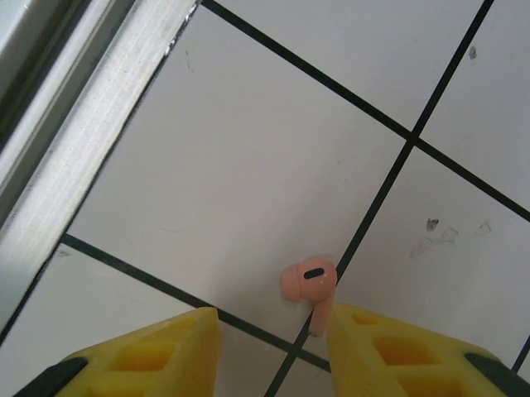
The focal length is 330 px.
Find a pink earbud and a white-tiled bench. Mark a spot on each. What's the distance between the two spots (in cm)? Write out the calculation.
Pink earbud: at (307, 281), depth ~ 12.5 cm
White-tiled bench: at (248, 149), depth ~ 12.5 cm
Difference across the image ~ 5.5 cm
Depth difference = 12.5 - 12.5 = 0.0 cm
Distance = sqrt(difference across the image**2 + depth difference**2) = sqrt(5.5**2 + 0.0**2) = 5.5 cm
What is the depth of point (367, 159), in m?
0.133
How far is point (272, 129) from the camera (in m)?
0.126
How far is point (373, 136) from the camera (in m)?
0.132
